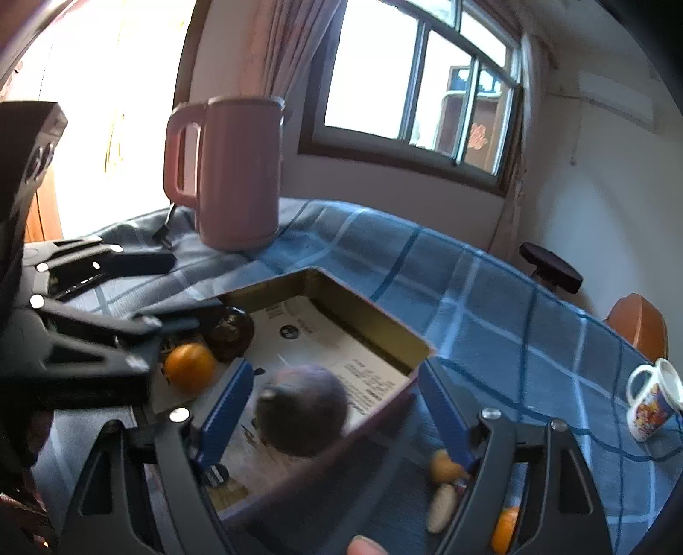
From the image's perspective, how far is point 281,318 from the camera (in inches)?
9.92

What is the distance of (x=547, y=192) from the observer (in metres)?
1.642

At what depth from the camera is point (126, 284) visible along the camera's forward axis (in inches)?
9.60

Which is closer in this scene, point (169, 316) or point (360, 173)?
point (169, 316)

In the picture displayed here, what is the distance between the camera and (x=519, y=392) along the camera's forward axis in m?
0.208

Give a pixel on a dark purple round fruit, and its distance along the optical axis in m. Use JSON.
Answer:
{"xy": [303, 410], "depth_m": 0.108}

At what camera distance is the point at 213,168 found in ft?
1.013

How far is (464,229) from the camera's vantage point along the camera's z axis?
1.808m

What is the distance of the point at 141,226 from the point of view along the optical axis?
342mm

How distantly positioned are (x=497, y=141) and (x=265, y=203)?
7.429ft

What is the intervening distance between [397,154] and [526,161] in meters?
1.415

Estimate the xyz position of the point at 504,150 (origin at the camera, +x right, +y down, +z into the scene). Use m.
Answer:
(1.442, -1.200, 1.612)

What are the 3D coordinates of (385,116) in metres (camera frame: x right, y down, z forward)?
(0.283, -0.957, 1.168)

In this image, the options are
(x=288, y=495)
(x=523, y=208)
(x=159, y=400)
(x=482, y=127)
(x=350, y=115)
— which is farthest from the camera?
(x=523, y=208)

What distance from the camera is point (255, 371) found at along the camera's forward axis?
0.196 metres

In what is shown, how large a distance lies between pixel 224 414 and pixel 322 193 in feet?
3.961

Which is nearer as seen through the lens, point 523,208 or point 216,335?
point 216,335

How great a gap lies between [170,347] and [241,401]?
0.122 meters
